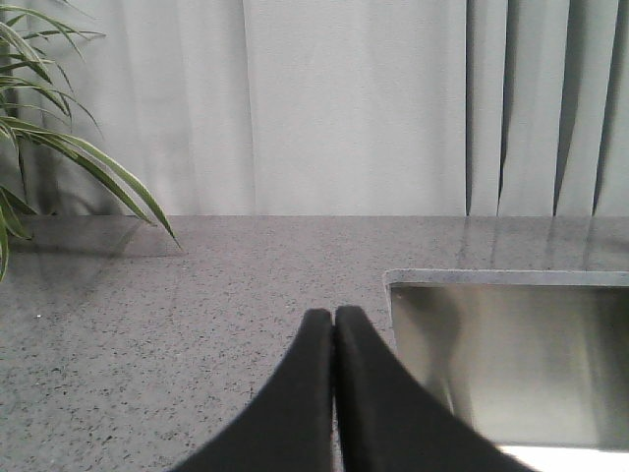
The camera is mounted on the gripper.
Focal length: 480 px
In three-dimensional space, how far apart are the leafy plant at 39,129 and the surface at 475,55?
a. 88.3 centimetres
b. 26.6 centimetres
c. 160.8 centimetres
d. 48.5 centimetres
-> d
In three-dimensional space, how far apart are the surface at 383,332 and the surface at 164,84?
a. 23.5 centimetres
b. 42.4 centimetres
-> b
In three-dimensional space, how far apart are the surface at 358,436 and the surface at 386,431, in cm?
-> 0.6 centimetres.
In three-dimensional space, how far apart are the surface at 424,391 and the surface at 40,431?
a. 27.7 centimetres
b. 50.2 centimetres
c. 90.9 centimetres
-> a
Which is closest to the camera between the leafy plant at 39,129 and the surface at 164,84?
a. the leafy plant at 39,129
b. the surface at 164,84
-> a
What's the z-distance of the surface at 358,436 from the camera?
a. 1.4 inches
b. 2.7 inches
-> b
